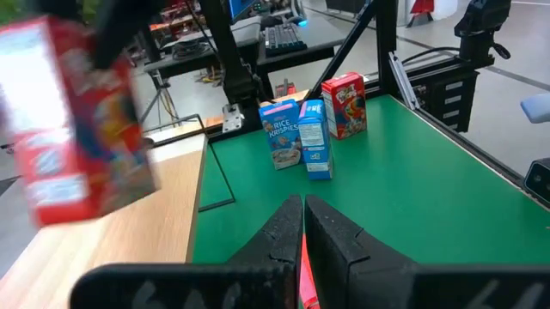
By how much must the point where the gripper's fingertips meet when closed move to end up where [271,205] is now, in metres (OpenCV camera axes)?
(-0.021, 0.065, 0.374)

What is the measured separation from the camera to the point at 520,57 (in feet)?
8.487

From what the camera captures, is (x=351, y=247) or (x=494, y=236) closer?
(x=351, y=247)

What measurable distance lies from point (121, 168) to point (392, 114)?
1.892ft

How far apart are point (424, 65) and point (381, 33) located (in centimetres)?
20.9

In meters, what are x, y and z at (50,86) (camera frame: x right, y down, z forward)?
(-0.133, -0.042, 0.161)

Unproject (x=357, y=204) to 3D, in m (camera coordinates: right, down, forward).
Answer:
(0.125, 0.075, 0.439)

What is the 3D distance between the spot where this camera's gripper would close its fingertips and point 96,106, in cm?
16.3

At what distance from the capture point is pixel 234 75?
0.618 m

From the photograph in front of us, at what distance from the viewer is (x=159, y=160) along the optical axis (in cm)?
40.0

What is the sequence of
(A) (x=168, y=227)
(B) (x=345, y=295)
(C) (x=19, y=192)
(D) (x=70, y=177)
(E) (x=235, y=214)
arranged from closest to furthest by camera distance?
(B) (x=345, y=295) → (D) (x=70, y=177) → (A) (x=168, y=227) → (E) (x=235, y=214) → (C) (x=19, y=192)

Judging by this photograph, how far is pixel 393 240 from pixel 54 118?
380 millimetres

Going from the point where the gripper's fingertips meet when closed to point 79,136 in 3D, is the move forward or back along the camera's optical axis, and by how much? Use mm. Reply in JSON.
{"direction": "forward", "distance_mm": 65}

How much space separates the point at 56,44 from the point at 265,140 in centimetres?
52.0

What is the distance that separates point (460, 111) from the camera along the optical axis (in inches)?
30.06

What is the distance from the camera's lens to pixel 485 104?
210.6 cm

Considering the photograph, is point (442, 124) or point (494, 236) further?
point (442, 124)

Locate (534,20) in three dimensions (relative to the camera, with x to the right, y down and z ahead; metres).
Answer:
(2.996, -1.602, 3.229)

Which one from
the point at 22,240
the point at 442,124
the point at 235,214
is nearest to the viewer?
the point at 235,214

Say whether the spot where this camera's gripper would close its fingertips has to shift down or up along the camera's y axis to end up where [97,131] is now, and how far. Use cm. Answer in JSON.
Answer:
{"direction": "up", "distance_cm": 3.6}

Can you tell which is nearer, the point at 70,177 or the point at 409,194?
the point at 70,177

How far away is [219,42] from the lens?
56.6 centimetres

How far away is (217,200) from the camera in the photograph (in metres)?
0.529

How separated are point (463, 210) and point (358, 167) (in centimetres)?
17.7

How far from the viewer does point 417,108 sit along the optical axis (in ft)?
2.052

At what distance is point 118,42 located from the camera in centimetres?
20.1

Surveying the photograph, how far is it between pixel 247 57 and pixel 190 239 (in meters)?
0.929
